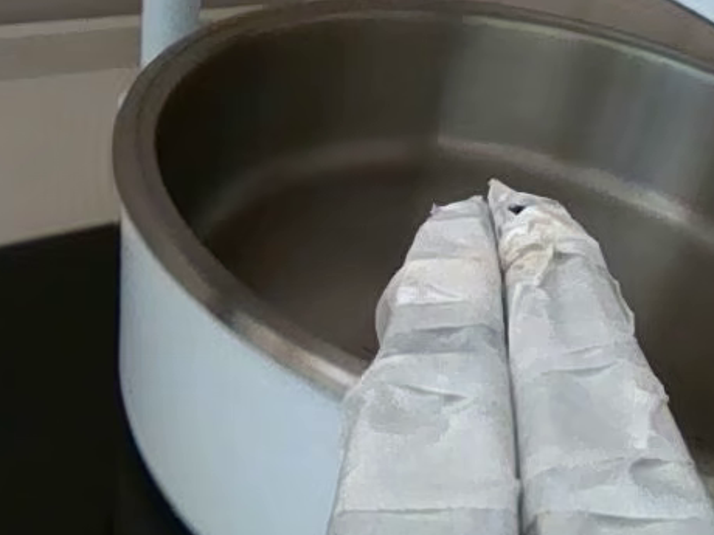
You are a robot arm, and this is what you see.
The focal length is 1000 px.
point (92, 158) depth (from camera): 53.8 cm
depth to point (103, 425): 37.8 cm
point (658, 278) depth (from camera): 47.2 cm
real distance point (658, 278) to point (640, 211): 4.4 cm
